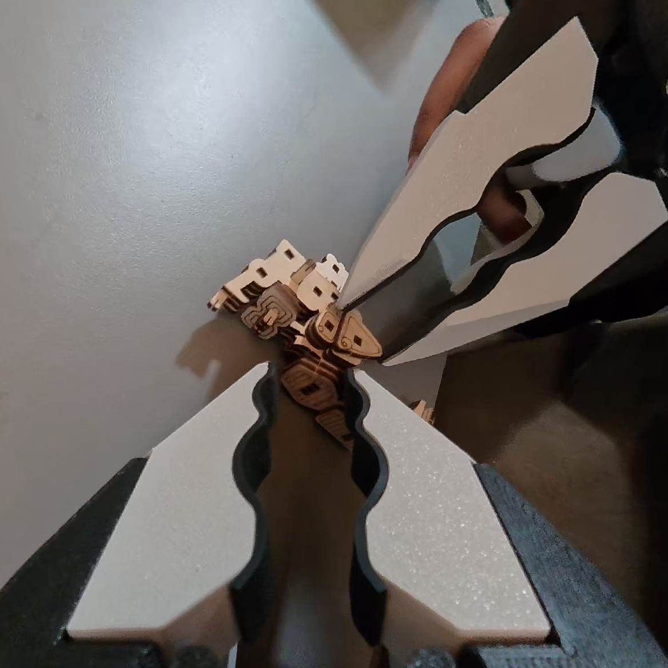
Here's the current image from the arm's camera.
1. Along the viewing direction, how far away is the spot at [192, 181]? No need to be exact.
about 17 cm
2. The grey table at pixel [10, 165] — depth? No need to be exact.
about 13 cm
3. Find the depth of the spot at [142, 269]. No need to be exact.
about 14 cm
